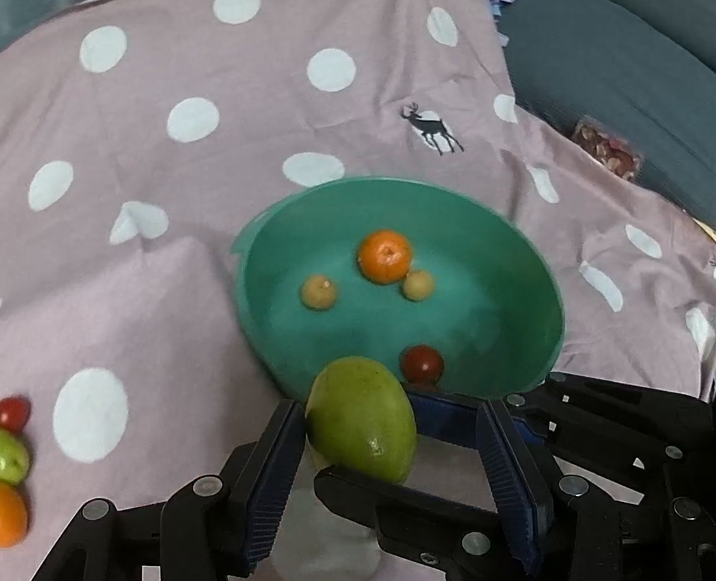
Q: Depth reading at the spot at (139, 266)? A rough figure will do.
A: 11 inches
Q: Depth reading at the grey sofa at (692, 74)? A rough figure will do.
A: 19 inches
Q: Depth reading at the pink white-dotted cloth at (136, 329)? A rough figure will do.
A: 11 inches
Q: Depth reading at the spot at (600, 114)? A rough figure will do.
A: 21 inches
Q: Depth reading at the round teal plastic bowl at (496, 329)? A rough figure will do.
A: 12 inches
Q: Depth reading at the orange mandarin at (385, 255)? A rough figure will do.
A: 12 inches
